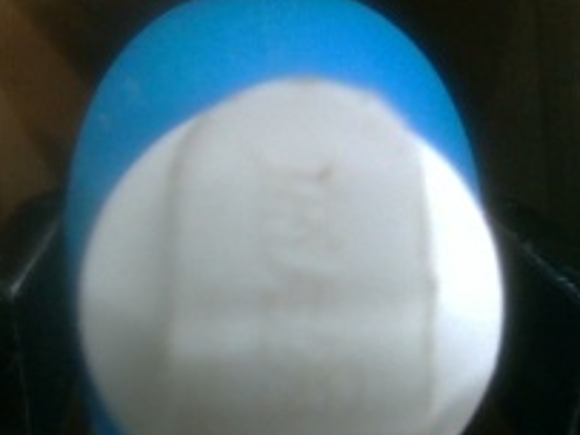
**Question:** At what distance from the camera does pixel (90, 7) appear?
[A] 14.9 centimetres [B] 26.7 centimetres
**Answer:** [A] 14.9 centimetres

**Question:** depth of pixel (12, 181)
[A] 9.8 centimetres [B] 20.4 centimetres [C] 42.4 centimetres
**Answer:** [A] 9.8 centimetres

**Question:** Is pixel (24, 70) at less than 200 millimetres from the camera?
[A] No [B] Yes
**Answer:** [B] Yes

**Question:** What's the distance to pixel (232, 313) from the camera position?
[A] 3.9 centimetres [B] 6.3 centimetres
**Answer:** [B] 6.3 centimetres

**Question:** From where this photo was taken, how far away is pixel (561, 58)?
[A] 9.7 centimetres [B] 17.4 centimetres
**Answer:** [A] 9.7 centimetres

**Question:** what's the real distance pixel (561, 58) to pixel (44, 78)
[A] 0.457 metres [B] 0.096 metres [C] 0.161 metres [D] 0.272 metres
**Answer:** [B] 0.096 metres

